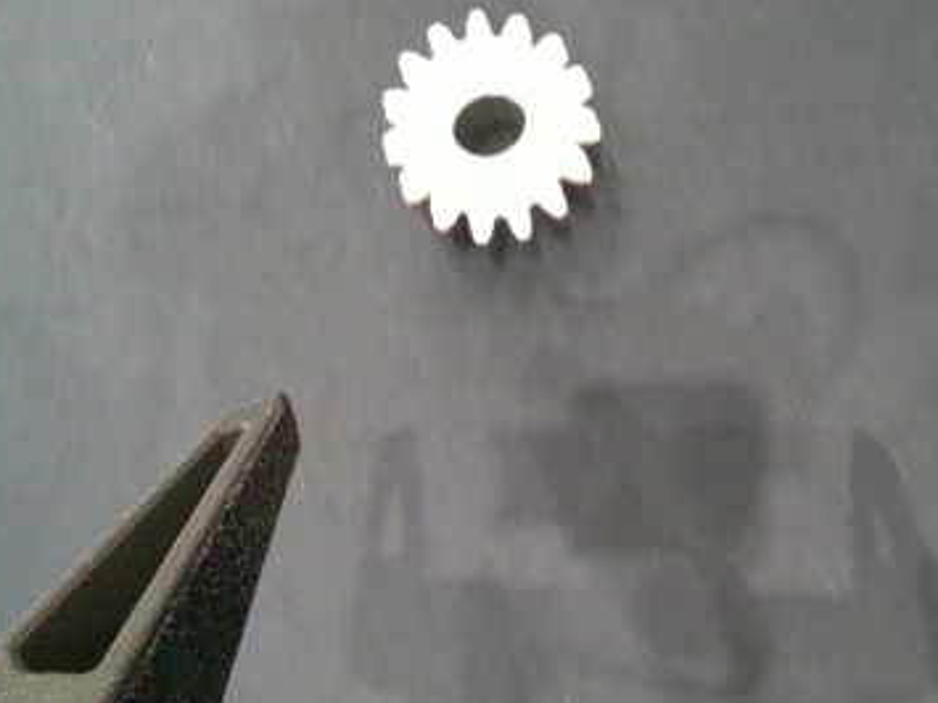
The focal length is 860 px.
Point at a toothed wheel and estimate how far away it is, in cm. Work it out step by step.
Pixel: (490, 136)
Edge pixels: (491, 27), (491, 239)
Size in the image = 239 - 27 = 212 px
Actual size: about 4.6 cm
Distance = focal length * actual size / size in the image = 860 * 4.6 / 212 = 18.7 cm
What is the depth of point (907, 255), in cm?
19.3
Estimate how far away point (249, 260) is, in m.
0.20
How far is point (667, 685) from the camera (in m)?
0.20
